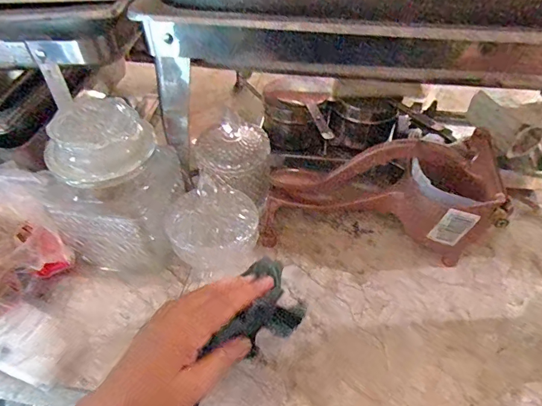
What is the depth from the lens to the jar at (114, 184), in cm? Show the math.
Opposite edges: (114, 96), (114, 271)
Real span across the view ~ 18.0 cm
Span in the image = 271 - 96 = 175 px
Focal length ~ 410 px
Depth = focal length * real span / span in the image = 410 * 18.0 / 175 = 42.2 cm
